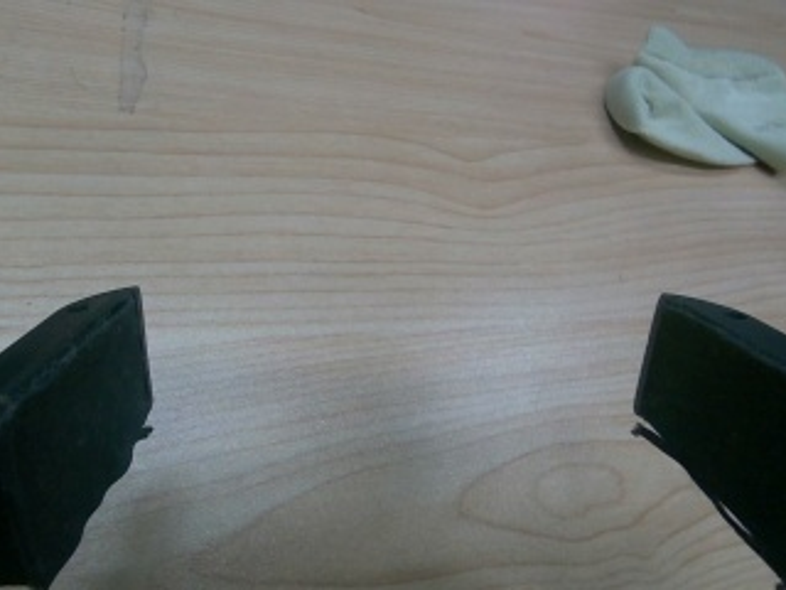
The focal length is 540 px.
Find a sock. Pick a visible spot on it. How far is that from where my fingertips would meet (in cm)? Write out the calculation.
Where the fingertips would meet: at (389, 330), depth: about 11.4 cm
Sock: at (649, 109), depth: about 24.0 cm
Forward = object depth - fingertip depth = 24.0 - 11.4 = 12.6 cm
Right of the fingertips: about 12.9 cm
Down from the fingertips: about -9.2 cm
Straight-line distance = sqrt(forward^2 + right^2 + down^2) = sqrt(12.6^2 + 12.9^2 + (-9.2)^2) = 20.2 cm
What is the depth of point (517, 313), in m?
0.159
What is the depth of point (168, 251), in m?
0.148
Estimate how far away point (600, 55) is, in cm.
28.4
